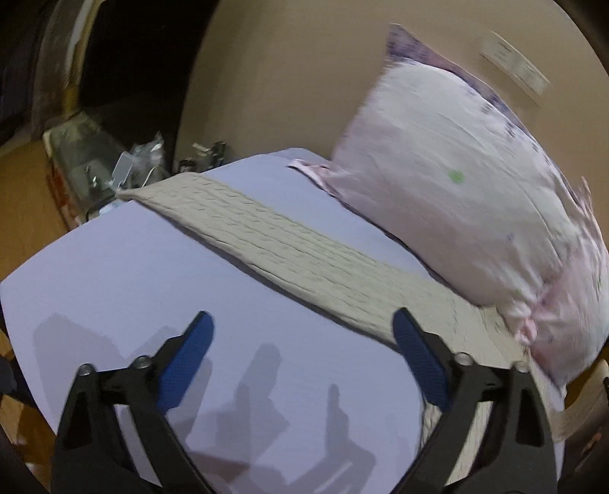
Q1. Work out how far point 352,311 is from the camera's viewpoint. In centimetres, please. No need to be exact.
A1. 23 centimetres

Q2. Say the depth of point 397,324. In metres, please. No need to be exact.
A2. 0.10 metres

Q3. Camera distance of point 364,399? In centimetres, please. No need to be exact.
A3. 17 centimetres

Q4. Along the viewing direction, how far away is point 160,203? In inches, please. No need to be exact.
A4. 9 inches

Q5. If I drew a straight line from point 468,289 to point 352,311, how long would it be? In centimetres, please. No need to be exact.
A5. 28 centimetres

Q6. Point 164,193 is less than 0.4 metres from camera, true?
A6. yes

